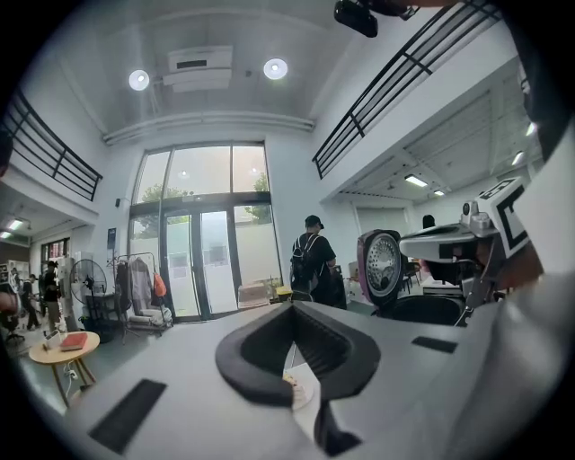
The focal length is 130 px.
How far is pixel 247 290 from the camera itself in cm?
225.3

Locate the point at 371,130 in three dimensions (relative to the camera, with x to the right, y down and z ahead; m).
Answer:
(1.254, -1.581, 1.613)

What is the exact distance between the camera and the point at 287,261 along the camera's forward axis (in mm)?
2842

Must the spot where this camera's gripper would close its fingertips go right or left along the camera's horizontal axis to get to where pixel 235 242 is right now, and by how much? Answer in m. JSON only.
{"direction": "left", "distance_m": 1.178}

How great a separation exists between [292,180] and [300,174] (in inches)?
11.61

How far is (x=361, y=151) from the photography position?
6.251 feet

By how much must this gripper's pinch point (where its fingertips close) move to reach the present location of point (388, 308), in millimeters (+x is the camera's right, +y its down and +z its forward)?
(349, 222, 281)

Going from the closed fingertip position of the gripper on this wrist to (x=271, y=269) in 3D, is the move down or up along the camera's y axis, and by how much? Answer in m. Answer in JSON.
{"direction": "down", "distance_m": 0.753}

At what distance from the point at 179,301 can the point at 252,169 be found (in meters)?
3.528

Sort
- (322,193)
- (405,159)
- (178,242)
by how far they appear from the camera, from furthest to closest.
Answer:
1. (322,193)
2. (178,242)
3. (405,159)

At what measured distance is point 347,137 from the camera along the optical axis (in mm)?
2337

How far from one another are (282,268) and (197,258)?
182.7cm

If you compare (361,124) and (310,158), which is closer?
(361,124)

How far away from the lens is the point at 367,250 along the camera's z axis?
400 mm

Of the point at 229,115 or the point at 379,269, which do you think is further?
the point at 229,115

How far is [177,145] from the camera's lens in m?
2.707

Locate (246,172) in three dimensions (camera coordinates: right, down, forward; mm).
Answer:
(-1103, -1520, 3182)

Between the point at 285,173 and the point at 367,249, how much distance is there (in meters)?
3.236

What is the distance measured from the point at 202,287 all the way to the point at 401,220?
262.61 inches

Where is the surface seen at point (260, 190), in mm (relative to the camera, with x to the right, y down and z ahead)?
(-738, -1053, 3197)

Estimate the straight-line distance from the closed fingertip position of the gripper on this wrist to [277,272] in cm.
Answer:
298.0

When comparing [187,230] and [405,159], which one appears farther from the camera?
[187,230]

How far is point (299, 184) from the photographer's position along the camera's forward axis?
3266mm

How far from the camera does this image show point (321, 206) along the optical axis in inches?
130.64

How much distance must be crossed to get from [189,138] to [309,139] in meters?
3.449

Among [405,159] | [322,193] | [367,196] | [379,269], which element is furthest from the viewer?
[367,196]

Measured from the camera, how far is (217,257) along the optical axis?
103.87 inches
